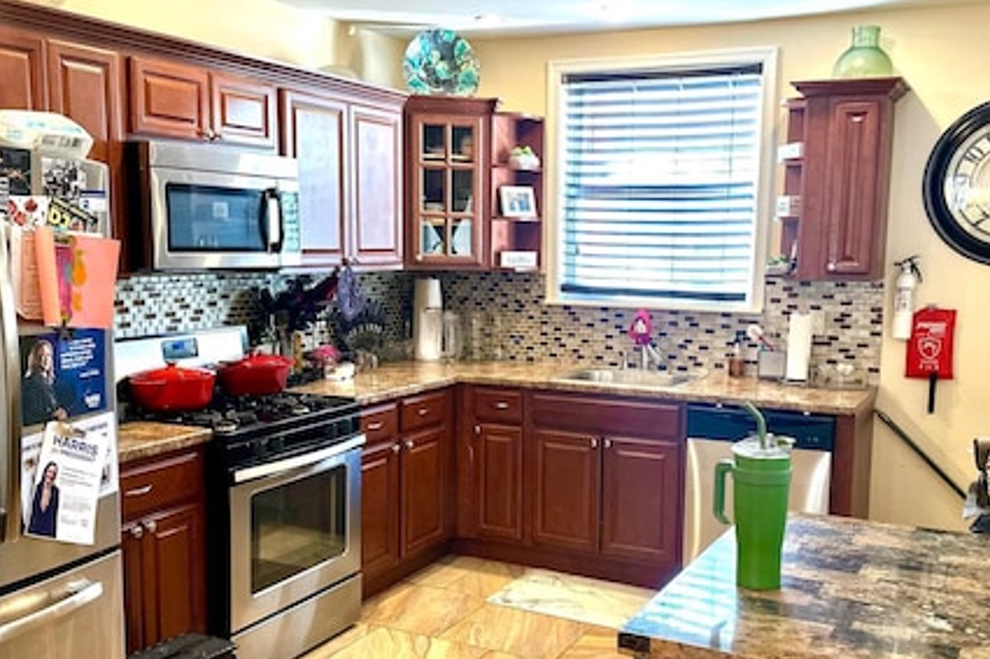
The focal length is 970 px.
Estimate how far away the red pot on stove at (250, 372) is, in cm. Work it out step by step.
Opposite edges: (216, 373), (291, 371)
Real size ≈ 29.6 cm
Apparent size = √((291 − 216)² + (373 − 371)²) = 75 px
Depth = focal length × real size / apparent size = 970 × 29.6 / 75 = 382.8 cm
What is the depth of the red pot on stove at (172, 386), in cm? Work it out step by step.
Opposite edges: (130, 387), (215, 387)
Real size ≈ 30.2 cm
Apparent size = 215 − 130 = 85 px
Depth = focal length × real size / apparent size = 970 × 30.2 / 85 = 344.6 cm
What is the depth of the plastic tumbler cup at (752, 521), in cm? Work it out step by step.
Opposite edges: (753, 436), (749, 590)
Real size ≈ 26.5 cm
Apparent size = √((753 − 749)² + (590 − 436)²) = 154 px
Depth = focal length × real size / apparent size = 970 × 26.5 / 154 = 166.9 cm
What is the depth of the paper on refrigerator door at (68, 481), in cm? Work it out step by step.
Opposite edges: (96, 418), (68, 543)
Real size ≈ 32.0 cm
Apparent size = √((96 − 68)² + (543 − 418)²) = 128 px
Depth = focal length × real size / apparent size = 970 × 32.0 / 128 = 242.5 cm
